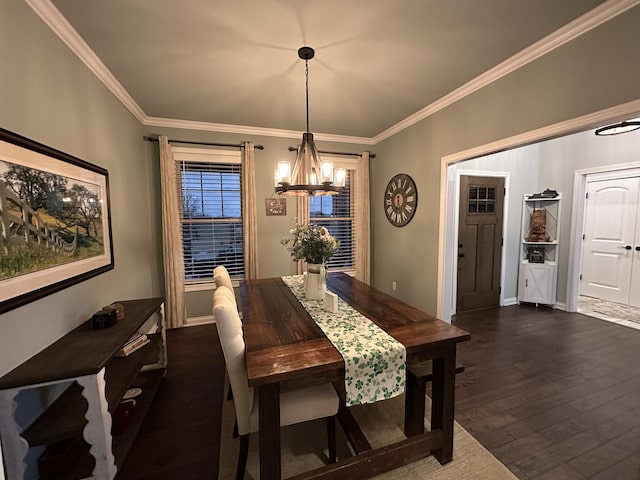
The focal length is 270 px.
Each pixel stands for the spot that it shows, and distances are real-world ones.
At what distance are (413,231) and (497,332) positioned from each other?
5.30ft

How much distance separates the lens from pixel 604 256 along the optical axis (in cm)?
450

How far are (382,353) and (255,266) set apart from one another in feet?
9.10

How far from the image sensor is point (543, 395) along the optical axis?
7.20 feet

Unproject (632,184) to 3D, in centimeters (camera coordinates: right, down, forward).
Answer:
(474, -84, 408)

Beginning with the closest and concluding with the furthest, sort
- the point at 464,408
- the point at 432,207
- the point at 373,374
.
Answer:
the point at 373,374, the point at 464,408, the point at 432,207

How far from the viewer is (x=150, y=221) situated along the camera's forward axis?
3.43 m

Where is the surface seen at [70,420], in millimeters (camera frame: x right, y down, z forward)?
(-1313, 950, 1418)

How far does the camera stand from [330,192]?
2264 mm

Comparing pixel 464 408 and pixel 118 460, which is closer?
pixel 118 460

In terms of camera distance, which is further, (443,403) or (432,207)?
(432,207)

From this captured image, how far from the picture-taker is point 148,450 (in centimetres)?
173

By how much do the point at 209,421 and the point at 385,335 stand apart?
149cm

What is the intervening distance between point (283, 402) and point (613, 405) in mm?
2558

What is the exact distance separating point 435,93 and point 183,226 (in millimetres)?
3480

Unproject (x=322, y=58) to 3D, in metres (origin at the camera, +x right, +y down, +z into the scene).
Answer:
(0.02, -1.47, 2.18)

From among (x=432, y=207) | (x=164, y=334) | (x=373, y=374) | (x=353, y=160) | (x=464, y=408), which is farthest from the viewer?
(x=353, y=160)

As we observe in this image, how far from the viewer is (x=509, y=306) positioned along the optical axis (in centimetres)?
437

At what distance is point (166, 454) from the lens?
66.9 inches

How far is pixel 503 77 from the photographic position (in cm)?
234

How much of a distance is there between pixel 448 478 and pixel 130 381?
6.52ft

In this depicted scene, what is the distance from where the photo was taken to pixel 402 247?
3885mm

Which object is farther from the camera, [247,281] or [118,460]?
[247,281]
